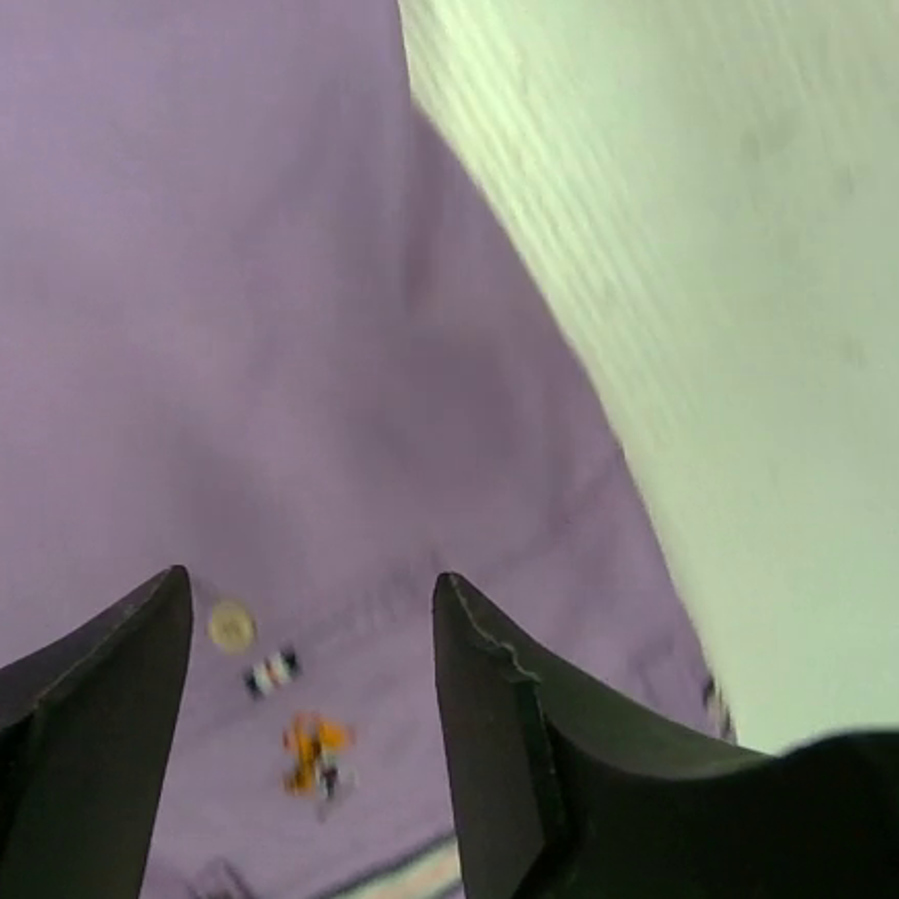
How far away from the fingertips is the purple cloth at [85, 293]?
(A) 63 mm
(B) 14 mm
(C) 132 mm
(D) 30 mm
C
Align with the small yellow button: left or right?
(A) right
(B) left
B
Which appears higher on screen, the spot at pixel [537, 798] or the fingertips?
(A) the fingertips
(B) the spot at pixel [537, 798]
A
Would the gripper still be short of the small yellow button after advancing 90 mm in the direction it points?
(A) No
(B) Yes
A
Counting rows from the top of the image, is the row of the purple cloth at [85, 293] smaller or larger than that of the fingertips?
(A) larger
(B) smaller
B
